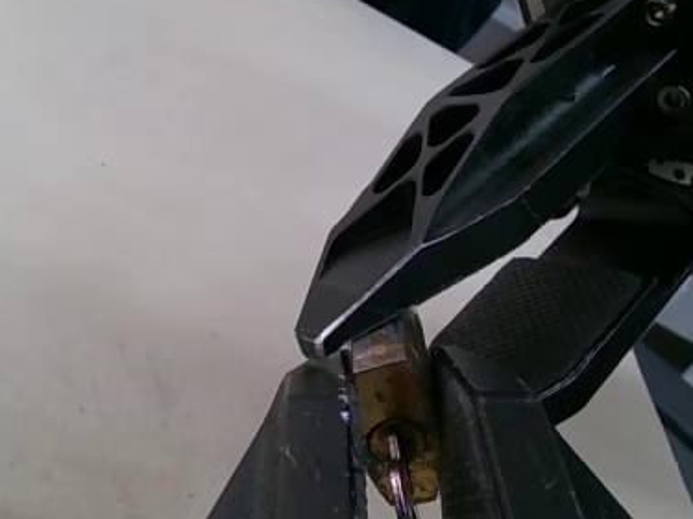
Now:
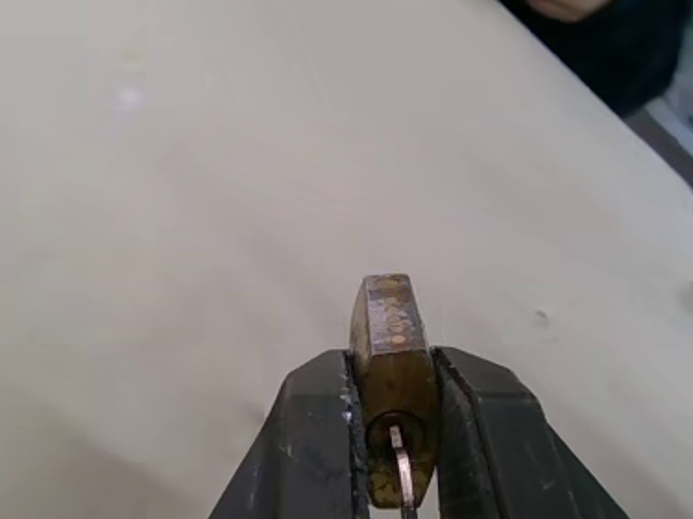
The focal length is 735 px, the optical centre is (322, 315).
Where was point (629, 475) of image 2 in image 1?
hidden
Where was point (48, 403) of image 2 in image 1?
out of view
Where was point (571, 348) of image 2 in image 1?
hidden
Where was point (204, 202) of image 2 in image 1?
[11, 249]
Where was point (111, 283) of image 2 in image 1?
out of view
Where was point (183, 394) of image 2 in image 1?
[7, 409]
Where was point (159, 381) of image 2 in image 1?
out of view
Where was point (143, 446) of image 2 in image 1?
out of view
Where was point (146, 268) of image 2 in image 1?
out of view
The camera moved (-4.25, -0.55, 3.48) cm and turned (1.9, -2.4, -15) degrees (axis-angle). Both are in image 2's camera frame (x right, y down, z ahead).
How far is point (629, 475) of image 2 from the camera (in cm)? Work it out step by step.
Match in image 1: hidden, so can't triangulate
Depth by eye: about 21.9 cm
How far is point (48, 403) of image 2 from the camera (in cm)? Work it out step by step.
Match in image 1: out of view, so can't triangulate
Depth by eye: about 11.3 cm
